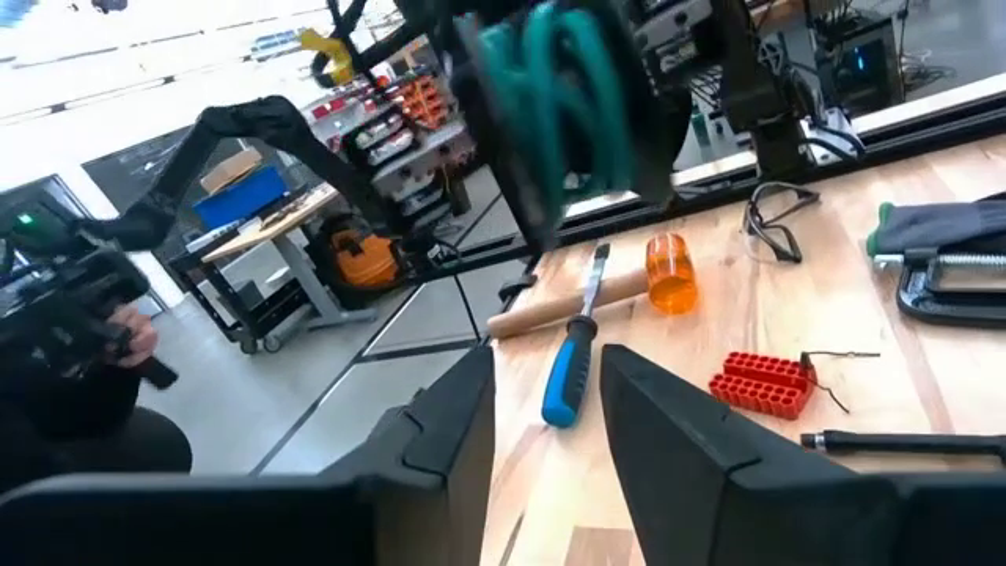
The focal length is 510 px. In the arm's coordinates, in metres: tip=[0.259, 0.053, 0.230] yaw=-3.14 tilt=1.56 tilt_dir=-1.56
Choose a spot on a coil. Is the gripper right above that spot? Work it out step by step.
Coil: at (560, 87)
Where the gripper would land: below the image
Offset right in the image ~ 0.028 m
Offset up in the image ~ 0.051 m
Image right, in the arm's axes = (cos(yaw), sin(yaw)) = (cos(-3.14), sin(-3.14)) = (-1.000, -0.002)
Image up, in the arm's axes = (-sin(yaw), cos(yaw)) = (0.002, -1.000)
Move = offset right * image right + offset up * image up = 0.028 * (-1.000, -0.002) + 0.051 * (0.002, -1.000) = (-0.028, -0.051) m
Target = tip + move = (0.259, 0.053) + (-0.028, -0.051) = (0.231, 0.002) m
Distance to move = sqrt((-0.028)**2 + (-0.051)**2) = 0.058 m
Lined up (within 0.02 m)? 0.058 >= 0.02, so no
